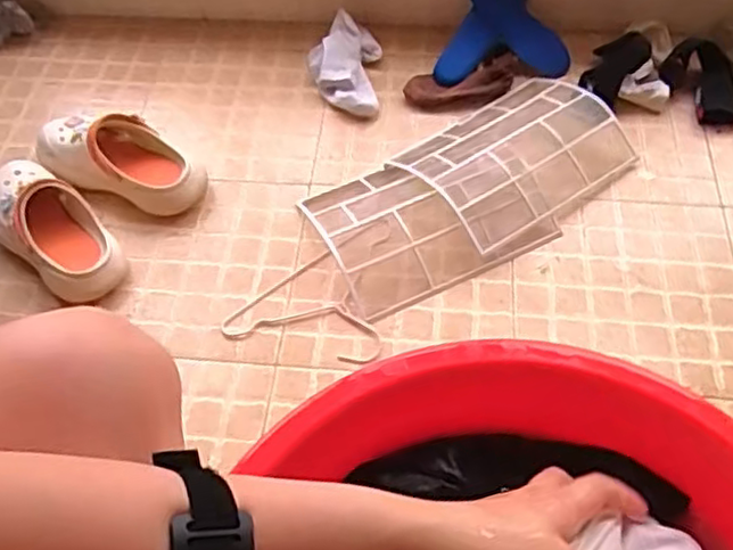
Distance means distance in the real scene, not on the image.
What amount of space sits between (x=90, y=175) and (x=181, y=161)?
0.138m

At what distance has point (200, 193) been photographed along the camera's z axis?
111.9 cm

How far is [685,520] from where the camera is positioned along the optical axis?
0.478m

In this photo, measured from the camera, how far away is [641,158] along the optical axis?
1124mm

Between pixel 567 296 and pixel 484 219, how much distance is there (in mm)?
156

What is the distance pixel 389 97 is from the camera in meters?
1.215

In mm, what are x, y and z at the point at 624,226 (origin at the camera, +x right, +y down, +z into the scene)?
(374, -72, 1070)

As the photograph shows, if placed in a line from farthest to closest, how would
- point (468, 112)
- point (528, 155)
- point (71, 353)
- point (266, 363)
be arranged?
point (468, 112)
point (528, 155)
point (266, 363)
point (71, 353)

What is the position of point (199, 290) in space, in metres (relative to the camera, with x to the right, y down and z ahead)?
(-0.235, 0.022, 1.049)

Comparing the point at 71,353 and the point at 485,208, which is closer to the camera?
the point at 71,353

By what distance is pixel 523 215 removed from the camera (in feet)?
3.437

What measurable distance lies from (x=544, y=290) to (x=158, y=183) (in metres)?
0.574

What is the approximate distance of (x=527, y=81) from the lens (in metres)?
1.206

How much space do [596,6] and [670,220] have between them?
41.9 cm

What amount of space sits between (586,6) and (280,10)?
537 millimetres

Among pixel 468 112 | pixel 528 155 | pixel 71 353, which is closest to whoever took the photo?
pixel 71 353

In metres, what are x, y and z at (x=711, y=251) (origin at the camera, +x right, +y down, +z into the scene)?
(0.486, -0.034, 1.037)

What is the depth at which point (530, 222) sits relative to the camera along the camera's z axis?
3.441ft

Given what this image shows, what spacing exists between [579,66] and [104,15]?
85.6cm

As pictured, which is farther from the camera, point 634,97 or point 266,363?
point 634,97

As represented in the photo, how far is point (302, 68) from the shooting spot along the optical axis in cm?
126.7

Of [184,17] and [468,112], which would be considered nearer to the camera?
[468,112]

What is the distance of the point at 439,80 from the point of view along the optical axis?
123.0 cm
